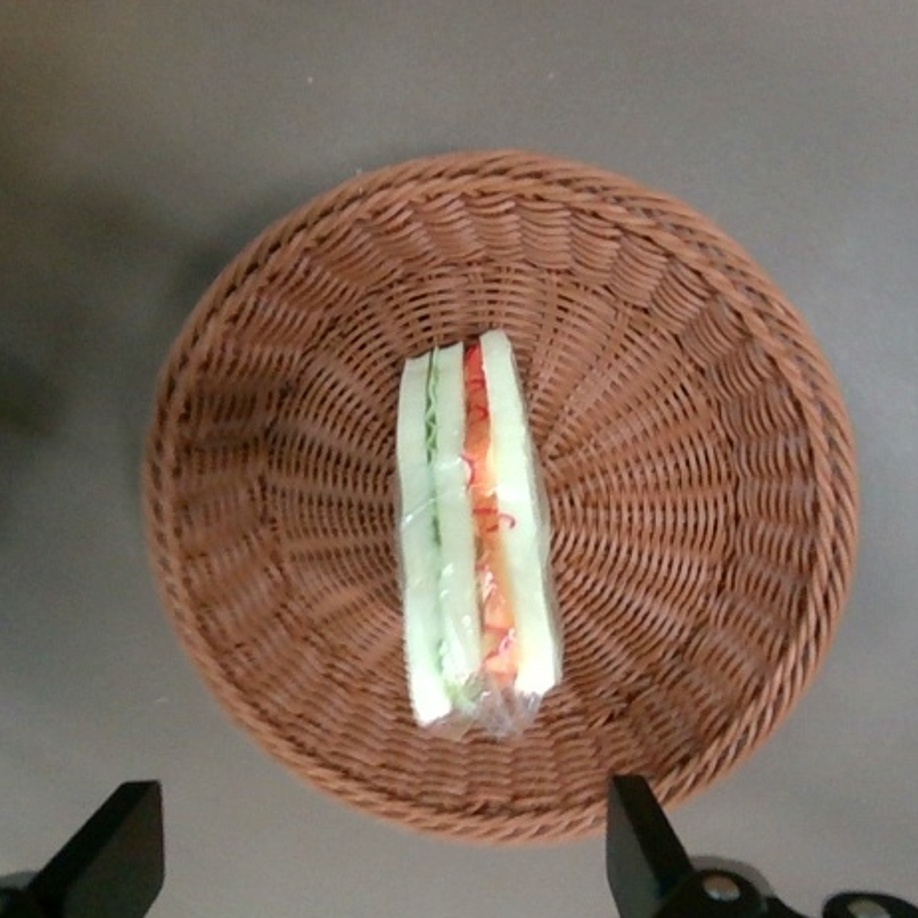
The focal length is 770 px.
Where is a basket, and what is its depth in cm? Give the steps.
Location: (692, 422)
Edge pixels: (146, 497), (855, 497)
Size in the image = 855 - 146 = 709 px
True size ≈ 28.8 cm
Depth = focal length * true size / size in the image = 770 * 28.8 / 709 = 31.3 cm
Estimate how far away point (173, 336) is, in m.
0.363
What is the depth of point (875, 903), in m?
0.102
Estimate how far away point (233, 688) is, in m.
0.344
